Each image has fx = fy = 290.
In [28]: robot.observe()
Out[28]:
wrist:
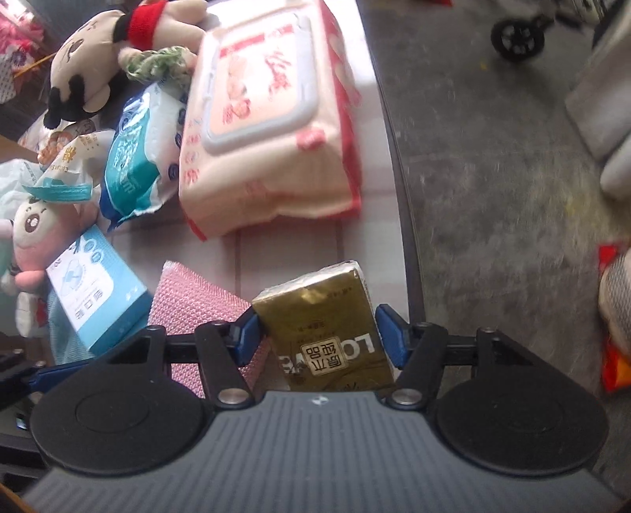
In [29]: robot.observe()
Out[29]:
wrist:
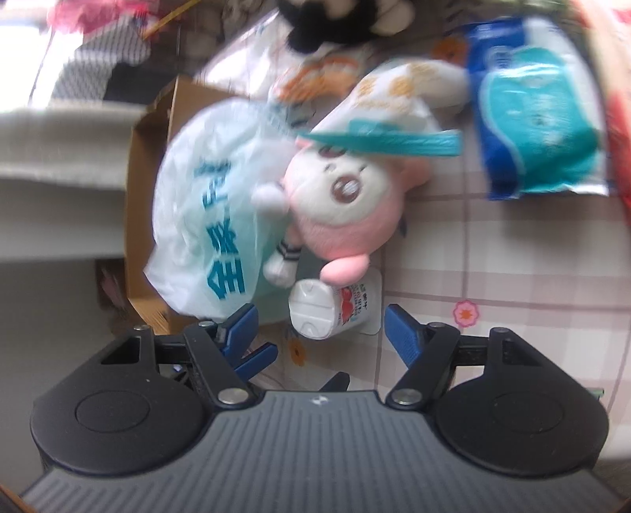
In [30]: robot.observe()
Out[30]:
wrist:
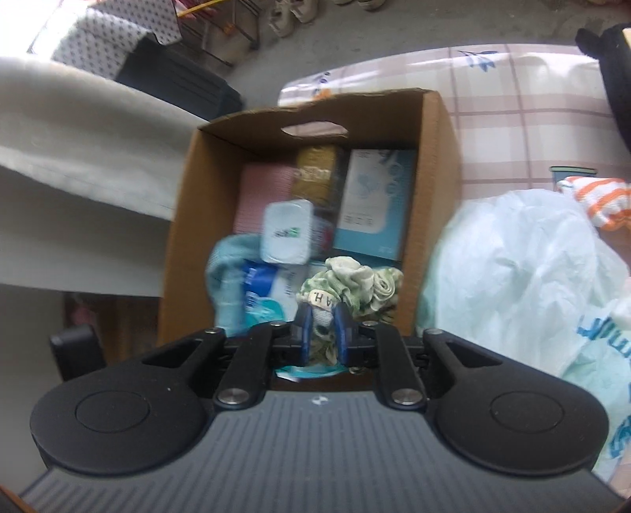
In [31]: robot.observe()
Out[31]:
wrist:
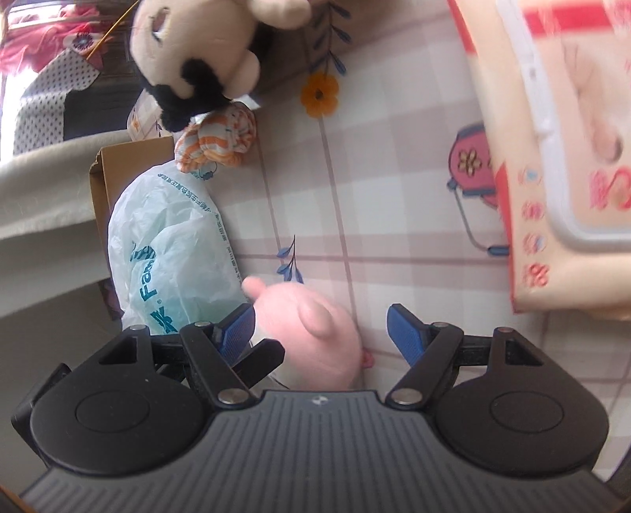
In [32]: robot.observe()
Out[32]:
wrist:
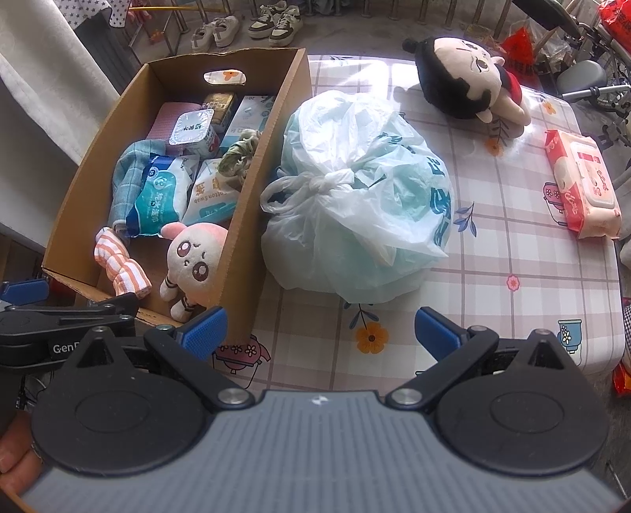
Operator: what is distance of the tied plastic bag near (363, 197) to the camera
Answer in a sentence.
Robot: It's 201 mm away.
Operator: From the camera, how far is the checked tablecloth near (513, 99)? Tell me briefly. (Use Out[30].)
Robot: 229 mm.
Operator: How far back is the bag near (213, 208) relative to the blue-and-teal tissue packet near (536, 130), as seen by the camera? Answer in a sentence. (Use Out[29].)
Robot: The bag near (213, 208) is farther by 85 mm.
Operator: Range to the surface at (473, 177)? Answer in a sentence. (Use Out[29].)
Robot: The camera is 197 mm from the surface at (473, 177).
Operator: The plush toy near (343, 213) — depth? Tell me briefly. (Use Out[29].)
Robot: Approximately 189 mm.
